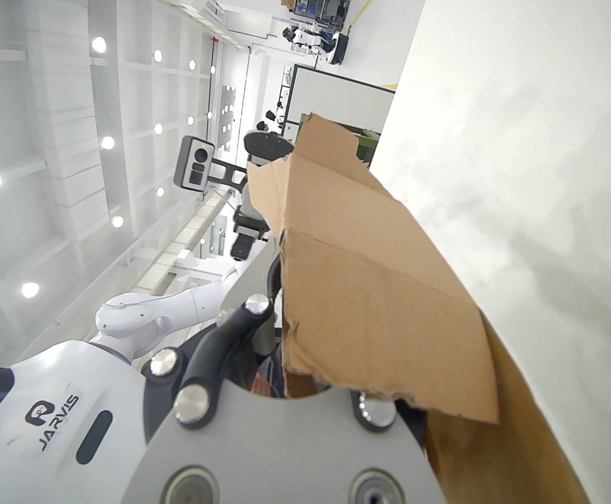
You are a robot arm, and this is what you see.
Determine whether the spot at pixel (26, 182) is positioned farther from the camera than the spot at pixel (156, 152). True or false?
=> False.
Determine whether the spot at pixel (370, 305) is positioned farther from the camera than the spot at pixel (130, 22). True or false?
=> False.
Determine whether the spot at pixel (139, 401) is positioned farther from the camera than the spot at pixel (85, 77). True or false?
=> False.
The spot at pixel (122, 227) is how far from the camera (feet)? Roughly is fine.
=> I'd say 16 ft.
